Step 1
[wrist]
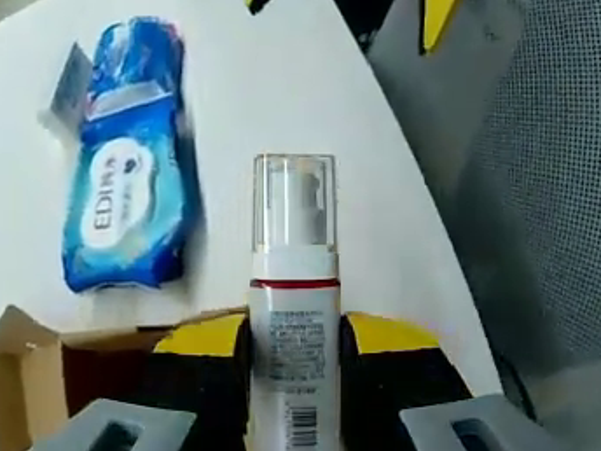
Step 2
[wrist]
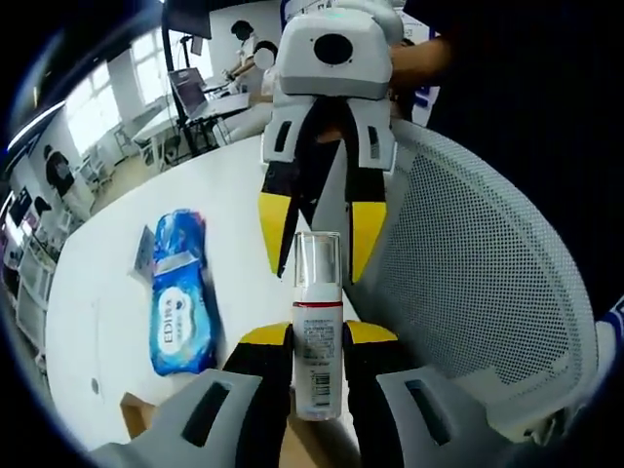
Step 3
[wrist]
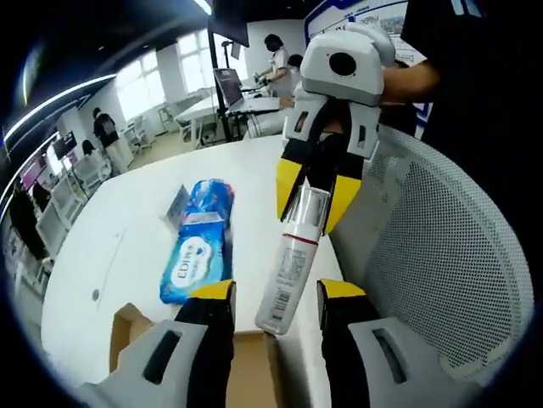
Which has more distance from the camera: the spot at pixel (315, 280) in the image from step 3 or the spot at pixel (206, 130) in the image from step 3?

The spot at pixel (206, 130) in the image from step 3

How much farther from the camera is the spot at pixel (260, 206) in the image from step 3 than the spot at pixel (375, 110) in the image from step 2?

295 mm

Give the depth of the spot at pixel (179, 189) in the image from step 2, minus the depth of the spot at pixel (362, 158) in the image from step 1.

172 mm

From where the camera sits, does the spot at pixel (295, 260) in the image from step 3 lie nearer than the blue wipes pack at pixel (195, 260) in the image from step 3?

Yes

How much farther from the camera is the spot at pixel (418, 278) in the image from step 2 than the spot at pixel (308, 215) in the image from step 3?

89 mm

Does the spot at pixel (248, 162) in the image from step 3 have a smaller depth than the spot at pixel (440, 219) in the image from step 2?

No

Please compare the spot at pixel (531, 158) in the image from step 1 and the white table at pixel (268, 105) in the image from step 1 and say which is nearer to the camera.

The spot at pixel (531, 158) in the image from step 1

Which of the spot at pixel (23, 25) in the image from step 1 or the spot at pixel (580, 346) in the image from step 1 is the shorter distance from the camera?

The spot at pixel (580, 346) in the image from step 1

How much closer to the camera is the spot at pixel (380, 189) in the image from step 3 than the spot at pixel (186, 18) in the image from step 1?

175 mm

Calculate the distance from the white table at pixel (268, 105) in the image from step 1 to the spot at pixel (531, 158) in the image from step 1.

Around 246 mm

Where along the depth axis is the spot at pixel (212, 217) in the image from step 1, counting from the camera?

Around 309 mm

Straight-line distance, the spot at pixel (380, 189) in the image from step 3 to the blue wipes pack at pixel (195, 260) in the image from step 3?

Around 331 mm

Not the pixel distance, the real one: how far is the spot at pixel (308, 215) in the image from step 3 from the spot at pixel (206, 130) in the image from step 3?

Around 2572 mm

